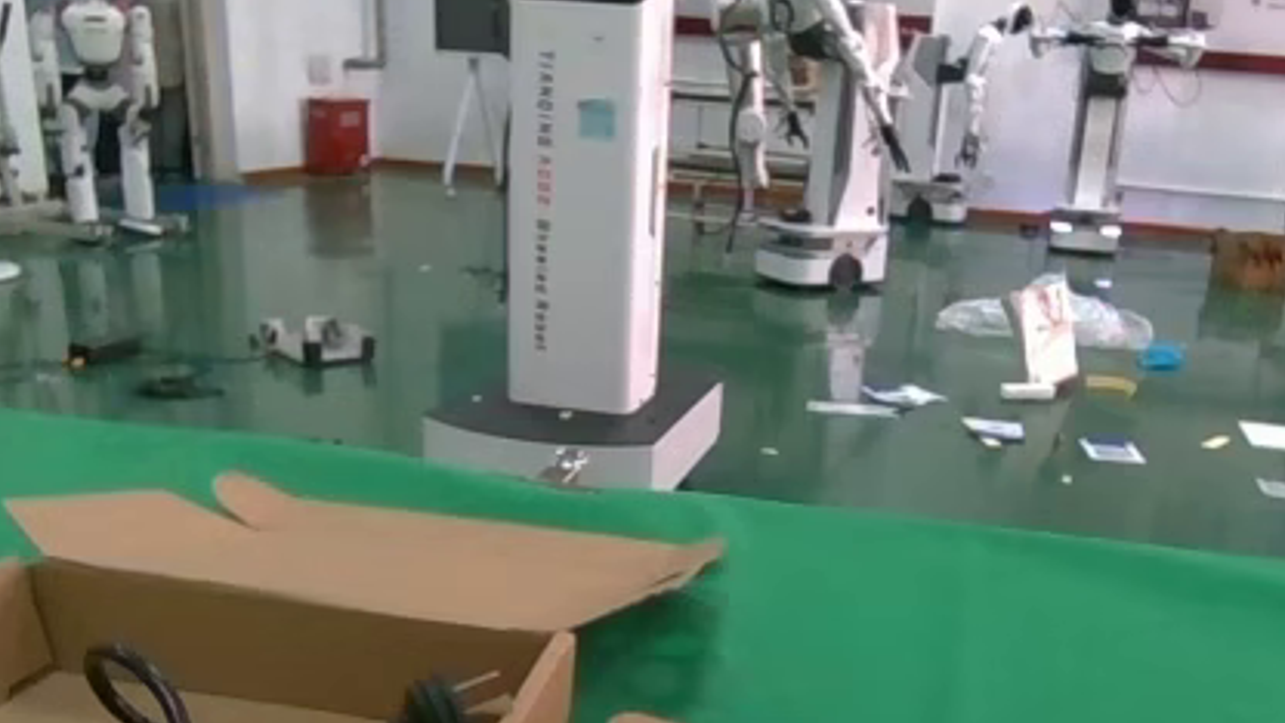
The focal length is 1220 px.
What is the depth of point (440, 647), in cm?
50.1
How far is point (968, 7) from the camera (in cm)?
667.2
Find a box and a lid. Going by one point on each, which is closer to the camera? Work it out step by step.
Box: at (291, 613), depth ~ 50.7 cm
Lid: at (461, 570), depth ~ 60.0 cm
Compare the depths: 50.7 < 60.0
Closer to the camera: box
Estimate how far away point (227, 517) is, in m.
0.71
